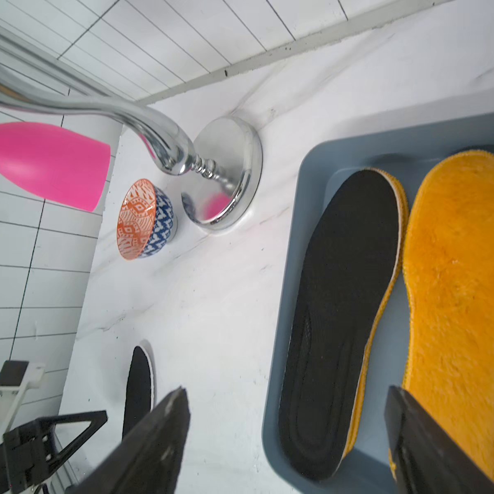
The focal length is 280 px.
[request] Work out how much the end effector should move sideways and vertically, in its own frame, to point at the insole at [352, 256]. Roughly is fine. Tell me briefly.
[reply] Go 2in to the right and 1in down.
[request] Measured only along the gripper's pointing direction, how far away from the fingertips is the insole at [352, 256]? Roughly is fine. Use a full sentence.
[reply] To be level with the insole at [352, 256], the gripper must still advance 6in.
